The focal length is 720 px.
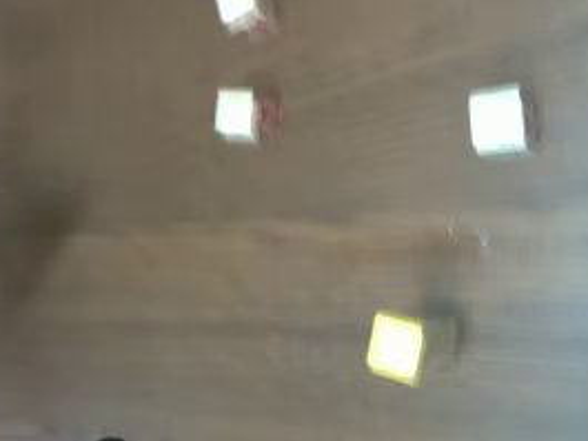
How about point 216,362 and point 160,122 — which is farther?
point 160,122

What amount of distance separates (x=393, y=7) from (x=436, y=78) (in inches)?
2.36

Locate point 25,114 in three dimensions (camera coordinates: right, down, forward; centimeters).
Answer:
(-23.8, -9.7, 69.3)

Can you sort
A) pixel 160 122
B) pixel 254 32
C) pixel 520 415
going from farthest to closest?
pixel 160 122
pixel 254 32
pixel 520 415

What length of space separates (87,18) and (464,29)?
353 millimetres

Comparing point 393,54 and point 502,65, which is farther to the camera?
point 393,54

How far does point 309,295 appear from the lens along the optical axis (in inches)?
19.99

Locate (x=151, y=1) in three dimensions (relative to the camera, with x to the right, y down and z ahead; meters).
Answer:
(-0.112, -0.179, 0.606)

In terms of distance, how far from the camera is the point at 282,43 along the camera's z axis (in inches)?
20.79

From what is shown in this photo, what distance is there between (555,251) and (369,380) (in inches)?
6.02

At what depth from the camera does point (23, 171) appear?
692 millimetres

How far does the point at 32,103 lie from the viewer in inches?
27.12

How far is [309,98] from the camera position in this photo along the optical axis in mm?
512

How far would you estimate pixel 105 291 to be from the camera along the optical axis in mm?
626

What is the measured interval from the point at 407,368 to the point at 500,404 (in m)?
0.076

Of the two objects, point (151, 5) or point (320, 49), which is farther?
point (151, 5)

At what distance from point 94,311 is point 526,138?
39.8cm

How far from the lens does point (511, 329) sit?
422mm

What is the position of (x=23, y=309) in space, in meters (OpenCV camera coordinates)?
(-0.237, 0.079, 0.685)

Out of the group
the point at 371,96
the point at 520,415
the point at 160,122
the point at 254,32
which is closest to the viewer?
the point at 520,415

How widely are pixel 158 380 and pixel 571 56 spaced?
393 millimetres

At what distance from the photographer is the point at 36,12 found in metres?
0.689

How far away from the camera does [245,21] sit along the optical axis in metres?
0.516
